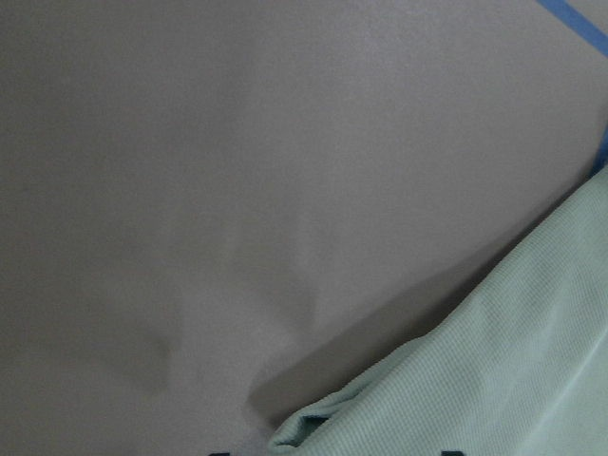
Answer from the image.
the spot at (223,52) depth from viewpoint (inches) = 6.5
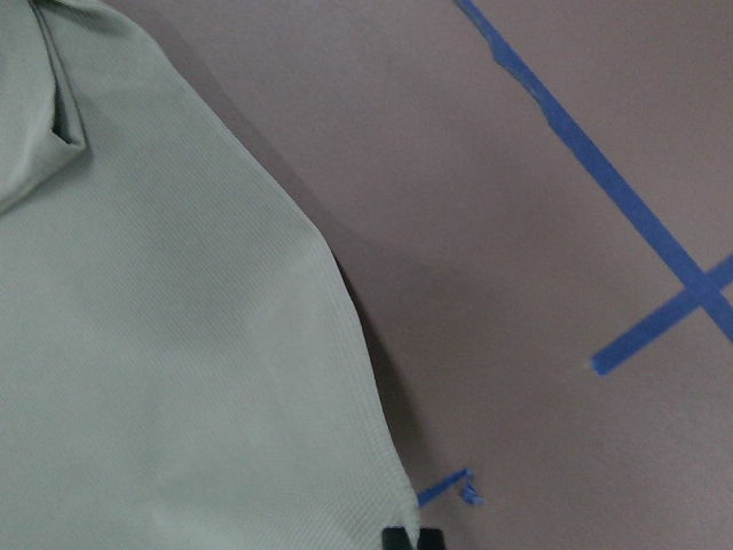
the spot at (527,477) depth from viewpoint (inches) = 9.9
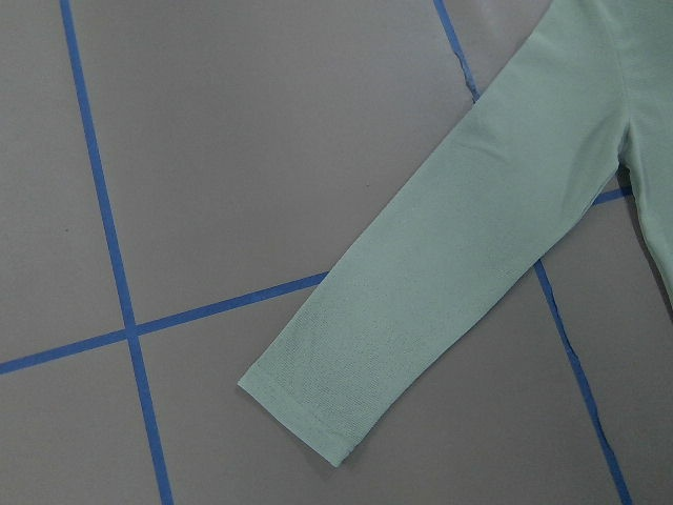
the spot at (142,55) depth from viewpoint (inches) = 20.4
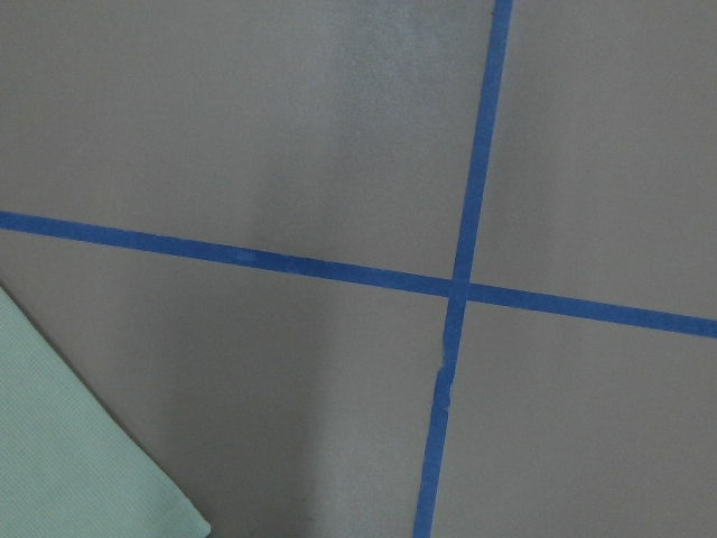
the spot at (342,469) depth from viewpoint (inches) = 11.4
